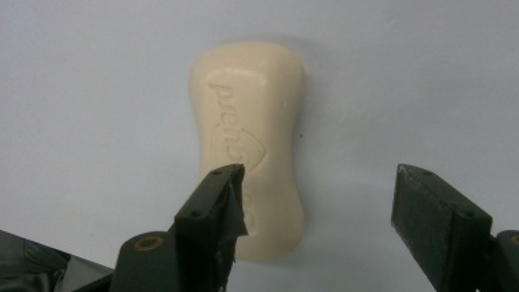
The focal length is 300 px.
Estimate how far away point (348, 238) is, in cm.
15.3
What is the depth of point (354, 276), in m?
0.154
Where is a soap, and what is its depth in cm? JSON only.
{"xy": [245, 88], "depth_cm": 12.1}
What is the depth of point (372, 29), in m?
0.139
